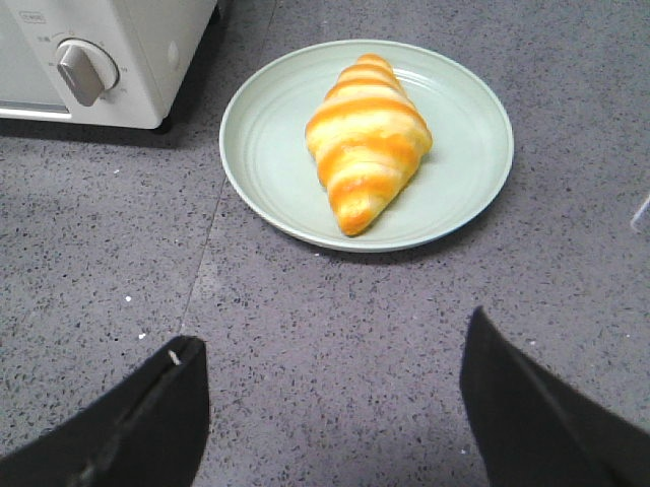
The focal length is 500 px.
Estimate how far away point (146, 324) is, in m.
0.29
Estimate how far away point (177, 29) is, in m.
0.35
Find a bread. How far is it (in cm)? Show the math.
Pixel: (369, 136)
Opposite edges: (319, 106), (406, 184)
Size in pixels = √((406 - 319)² + (184 - 106)²) = 117 px
Physical size ≈ 7.8 cm
Distance = focal length · physical size / size in pixels = 500 · 7.8 / 117 = 33.3 cm
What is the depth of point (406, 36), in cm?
44.6
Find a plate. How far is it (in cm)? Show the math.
Pixel: (269, 166)
Opposite edges: (219, 146), (513, 146)
Size in pixels = 513 - 219 = 294 px
Physical size ≈ 19.2 cm
Distance = focal length · physical size / size in pixels = 500 · 19.2 / 294 = 32.7 cm
